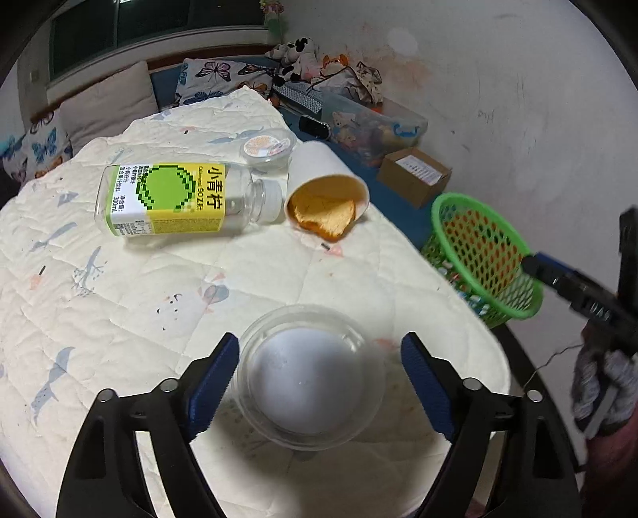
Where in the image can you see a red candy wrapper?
I can't find the red candy wrapper in this picture.
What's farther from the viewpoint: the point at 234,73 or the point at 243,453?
The point at 234,73
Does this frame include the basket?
Yes
